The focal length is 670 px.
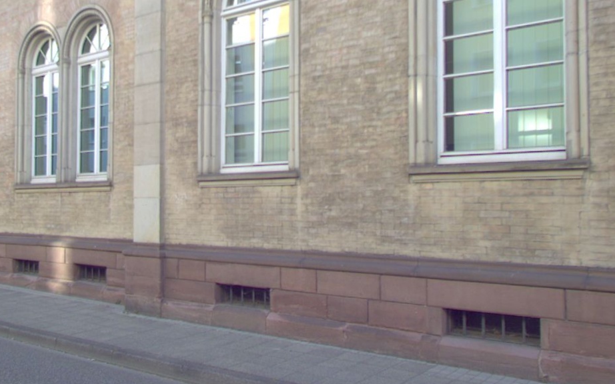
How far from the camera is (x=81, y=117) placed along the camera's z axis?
1065 centimetres

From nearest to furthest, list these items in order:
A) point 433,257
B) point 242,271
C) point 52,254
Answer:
point 433,257
point 242,271
point 52,254

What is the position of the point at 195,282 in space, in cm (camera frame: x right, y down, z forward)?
(-141, 110, 823)

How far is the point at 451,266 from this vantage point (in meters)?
6.48

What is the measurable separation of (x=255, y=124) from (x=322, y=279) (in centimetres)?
248

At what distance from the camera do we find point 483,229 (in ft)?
20.7

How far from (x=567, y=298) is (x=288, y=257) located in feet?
9.19

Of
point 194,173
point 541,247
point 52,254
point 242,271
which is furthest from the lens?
point 52,254

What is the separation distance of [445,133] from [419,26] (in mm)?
1030

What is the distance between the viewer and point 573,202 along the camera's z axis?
5.91m

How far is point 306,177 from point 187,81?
221cm

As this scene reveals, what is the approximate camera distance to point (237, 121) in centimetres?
883

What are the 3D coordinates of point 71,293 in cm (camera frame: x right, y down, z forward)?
(-372, 157, 1010)

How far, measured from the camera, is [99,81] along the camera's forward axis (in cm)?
1035

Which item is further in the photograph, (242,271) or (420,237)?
(242,271)

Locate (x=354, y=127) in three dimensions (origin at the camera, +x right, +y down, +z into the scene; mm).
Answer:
(462, -650, 7083)

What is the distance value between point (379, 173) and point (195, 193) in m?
2.56

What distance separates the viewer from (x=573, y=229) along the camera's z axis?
19.4 ft

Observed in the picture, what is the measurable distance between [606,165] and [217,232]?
4250mm

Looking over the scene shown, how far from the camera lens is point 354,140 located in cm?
706

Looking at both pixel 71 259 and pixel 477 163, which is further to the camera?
pixel 71 259

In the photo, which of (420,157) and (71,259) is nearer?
(420,157)

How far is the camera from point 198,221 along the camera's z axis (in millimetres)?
8319
